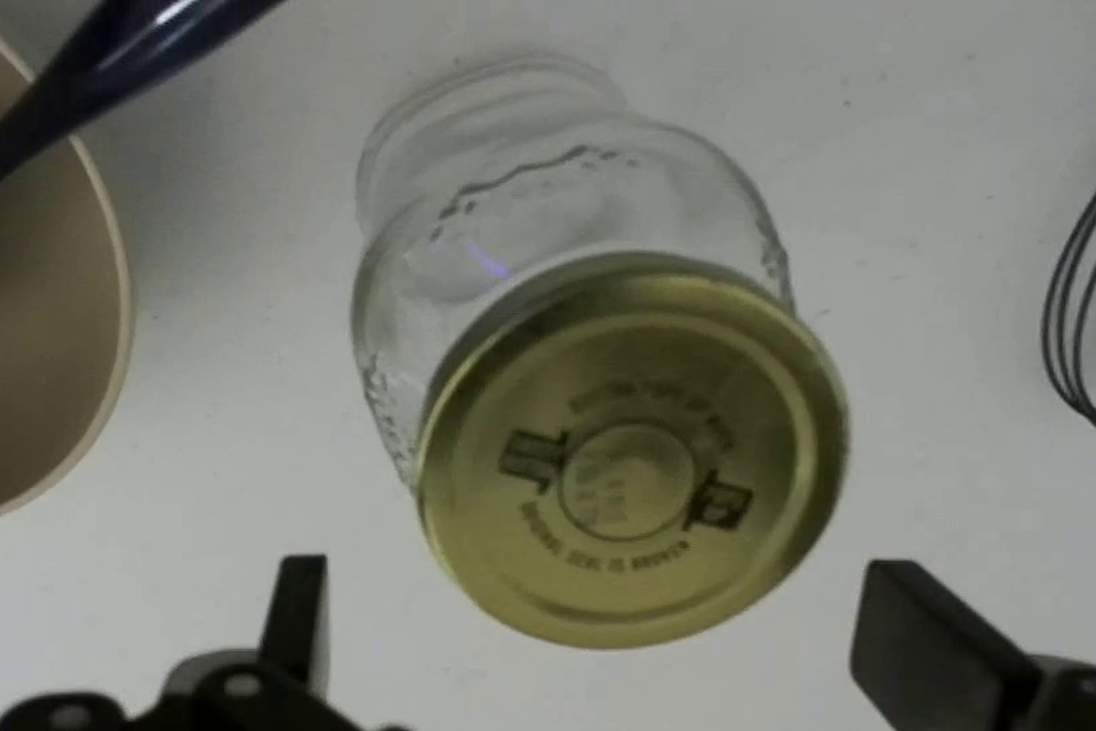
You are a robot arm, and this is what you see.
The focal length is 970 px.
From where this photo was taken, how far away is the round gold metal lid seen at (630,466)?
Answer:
14.1cm
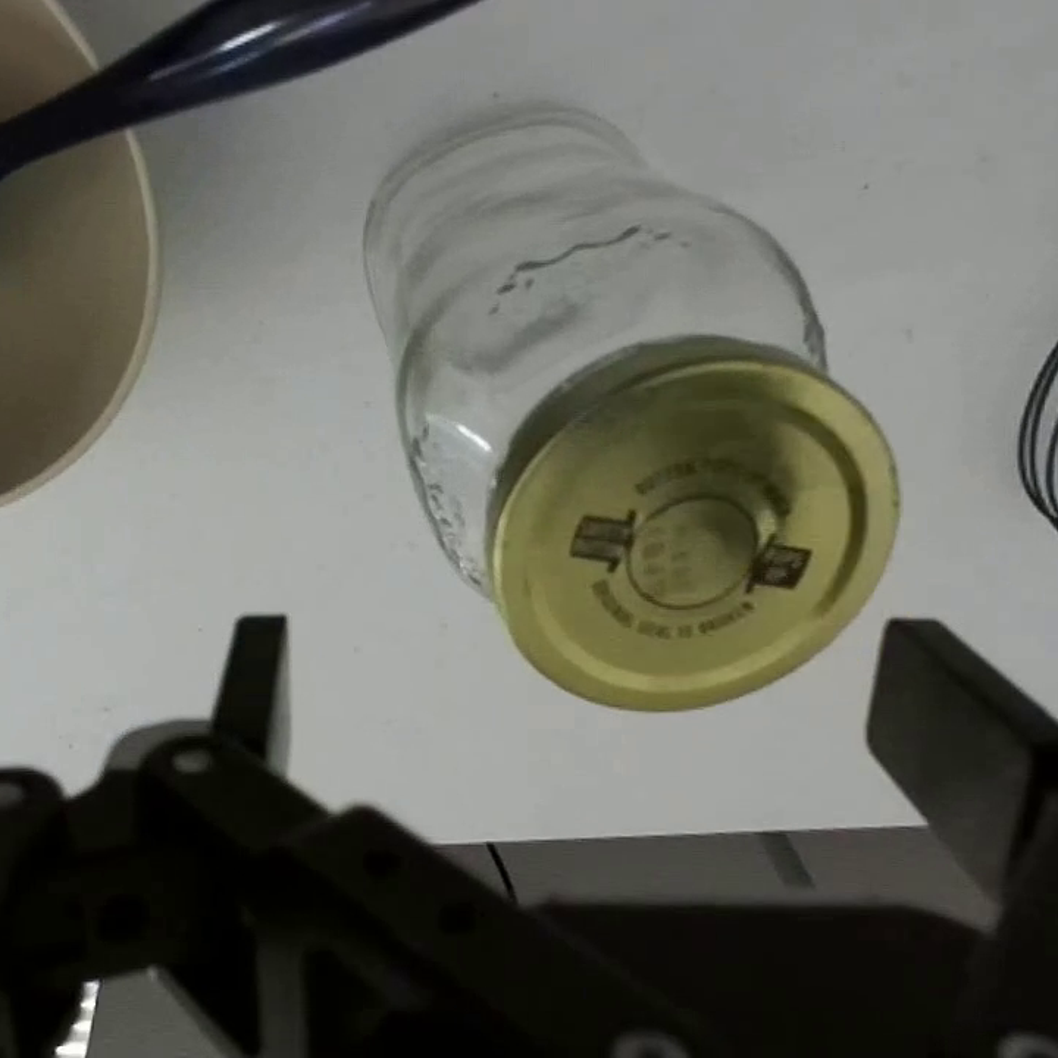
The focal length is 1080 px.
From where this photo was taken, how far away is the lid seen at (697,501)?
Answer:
15.9cm
